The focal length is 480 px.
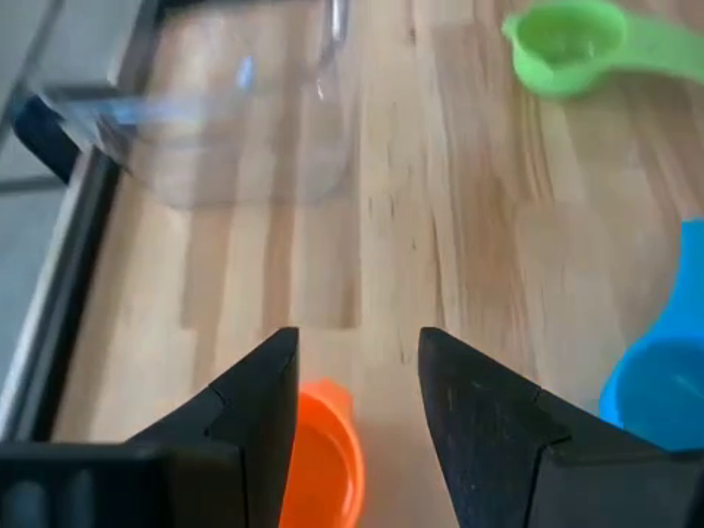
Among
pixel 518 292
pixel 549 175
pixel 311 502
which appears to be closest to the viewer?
pixel 311 502

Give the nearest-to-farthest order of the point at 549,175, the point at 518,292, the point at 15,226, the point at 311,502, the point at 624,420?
the point at 624,420
the point at 311,502
the point at 518,292
the point at 549,175
the point at 15,226

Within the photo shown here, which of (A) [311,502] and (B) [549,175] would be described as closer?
(A) [311,502]

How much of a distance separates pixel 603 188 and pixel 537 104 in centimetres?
7.7

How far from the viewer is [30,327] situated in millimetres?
295

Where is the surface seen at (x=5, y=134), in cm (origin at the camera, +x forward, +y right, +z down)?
(179.9, -138.6, -52.0)

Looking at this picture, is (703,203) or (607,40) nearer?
(703,203)

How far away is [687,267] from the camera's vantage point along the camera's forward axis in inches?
8.86

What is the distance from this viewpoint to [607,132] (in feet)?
1.020

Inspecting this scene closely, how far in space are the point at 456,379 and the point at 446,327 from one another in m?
0.186

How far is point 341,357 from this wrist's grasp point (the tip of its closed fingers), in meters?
0.162

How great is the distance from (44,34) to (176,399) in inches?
99.52

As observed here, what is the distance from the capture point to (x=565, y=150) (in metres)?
0.309

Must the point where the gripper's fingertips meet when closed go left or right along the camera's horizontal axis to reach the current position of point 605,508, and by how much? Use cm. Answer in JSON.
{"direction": "right", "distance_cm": 2.3}

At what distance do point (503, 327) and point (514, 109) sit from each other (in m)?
0.159

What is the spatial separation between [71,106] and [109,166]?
118 mm

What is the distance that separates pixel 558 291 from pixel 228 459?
9.90 inches

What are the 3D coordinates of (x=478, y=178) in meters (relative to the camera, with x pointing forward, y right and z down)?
(0.310, 0.081, -0.055)

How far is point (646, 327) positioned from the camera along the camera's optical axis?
0.251 metres

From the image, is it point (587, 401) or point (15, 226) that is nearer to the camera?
point (587, 401)

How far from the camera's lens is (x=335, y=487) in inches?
9.09

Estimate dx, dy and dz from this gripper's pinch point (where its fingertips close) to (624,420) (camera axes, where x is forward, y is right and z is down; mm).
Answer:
(90, 108, 44)

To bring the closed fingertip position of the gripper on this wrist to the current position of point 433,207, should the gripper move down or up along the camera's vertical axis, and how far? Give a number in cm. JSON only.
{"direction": "up", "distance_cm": 5.6}

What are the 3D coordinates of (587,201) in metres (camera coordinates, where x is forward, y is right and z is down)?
(0.290, 0.139, -0.037)

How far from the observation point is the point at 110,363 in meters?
0.288

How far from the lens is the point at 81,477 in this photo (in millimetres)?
34

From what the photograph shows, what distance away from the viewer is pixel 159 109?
242mm
